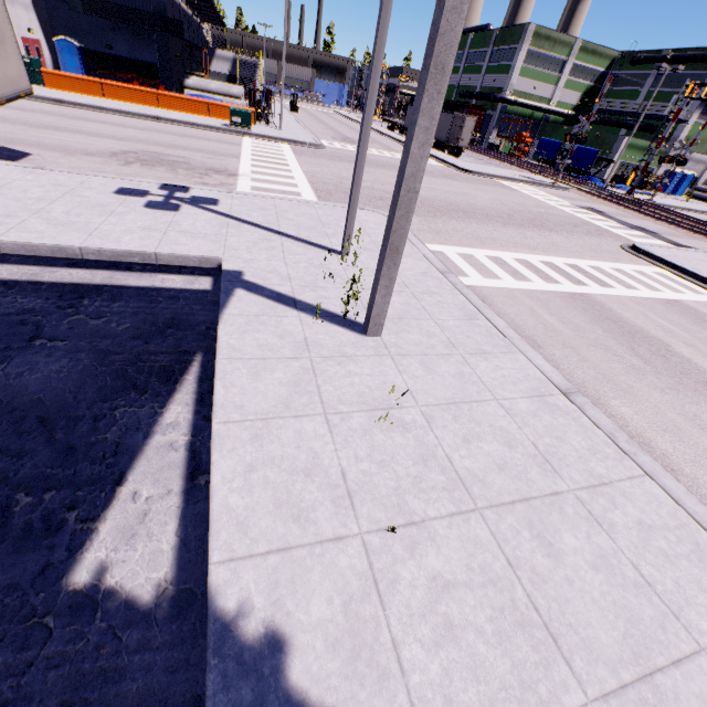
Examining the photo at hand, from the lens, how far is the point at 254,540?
2939mm

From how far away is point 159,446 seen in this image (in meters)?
4.38

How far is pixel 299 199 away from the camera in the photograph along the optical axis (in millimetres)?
11812

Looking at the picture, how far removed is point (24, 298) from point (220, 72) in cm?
5838

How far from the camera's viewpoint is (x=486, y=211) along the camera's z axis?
17.2m

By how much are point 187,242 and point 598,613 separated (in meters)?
8.51

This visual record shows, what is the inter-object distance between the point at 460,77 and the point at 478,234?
68.0 metres

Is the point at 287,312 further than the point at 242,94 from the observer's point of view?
No

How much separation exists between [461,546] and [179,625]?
2.61 metres

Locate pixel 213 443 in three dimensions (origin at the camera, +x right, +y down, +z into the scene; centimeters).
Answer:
(-143, 92, 362)

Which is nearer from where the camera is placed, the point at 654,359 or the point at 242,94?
the point at 654,359

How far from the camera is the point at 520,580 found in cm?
306

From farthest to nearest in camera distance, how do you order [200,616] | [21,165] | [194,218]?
[21,165], [194,218], [200,616]

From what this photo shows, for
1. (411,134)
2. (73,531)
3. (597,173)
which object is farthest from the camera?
(597,173)

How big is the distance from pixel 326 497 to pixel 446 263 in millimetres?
8363

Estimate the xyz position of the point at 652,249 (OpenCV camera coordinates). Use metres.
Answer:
(13.18, -4.61, 15.59)

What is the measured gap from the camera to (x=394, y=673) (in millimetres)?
2412

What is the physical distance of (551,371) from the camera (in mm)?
5844

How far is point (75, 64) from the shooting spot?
27.1 m

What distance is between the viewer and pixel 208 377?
17.7 ft

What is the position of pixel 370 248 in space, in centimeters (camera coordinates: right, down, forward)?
(45, -276, 925)

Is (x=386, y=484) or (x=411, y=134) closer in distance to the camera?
(x=386, y=484)

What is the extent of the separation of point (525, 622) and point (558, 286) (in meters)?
9.60
